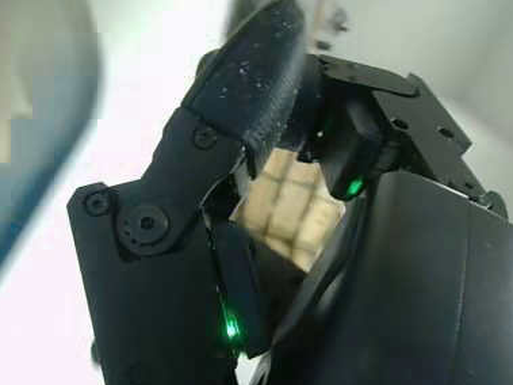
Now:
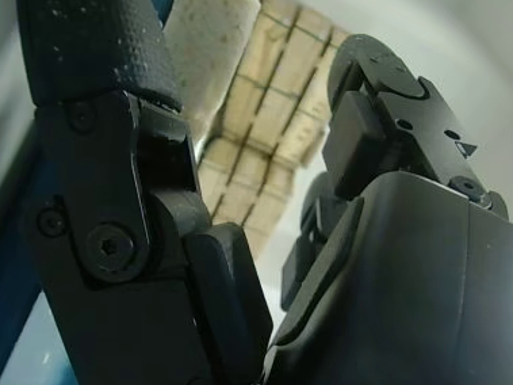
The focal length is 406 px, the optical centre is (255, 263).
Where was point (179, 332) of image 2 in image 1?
moved
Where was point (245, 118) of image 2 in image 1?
[264, 209]
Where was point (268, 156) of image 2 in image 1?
[289, 241]
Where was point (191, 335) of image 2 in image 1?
moved
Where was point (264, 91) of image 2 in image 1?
[278, 181]
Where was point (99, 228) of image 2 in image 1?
moved
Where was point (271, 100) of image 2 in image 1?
[286, 189]
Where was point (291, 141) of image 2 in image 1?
[310, 224]
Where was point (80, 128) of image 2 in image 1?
moved
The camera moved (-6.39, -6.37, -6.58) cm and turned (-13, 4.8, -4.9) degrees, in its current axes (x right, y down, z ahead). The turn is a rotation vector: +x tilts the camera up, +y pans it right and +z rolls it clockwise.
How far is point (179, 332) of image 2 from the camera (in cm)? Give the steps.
In image 1: it moved, so can't triangulate
Depth ≈ 7.8 cm
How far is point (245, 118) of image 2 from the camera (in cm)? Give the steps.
In image 1: (264, 209)
Lens distortion: small
Corrected for the turn = (264, 209) rotated by (13, -4.8, 4.9) degrees = (238, 110)
Disparity in y = 110 − 118 = -8 px, too small to triangulate
Depth ≈ 363.3 cm
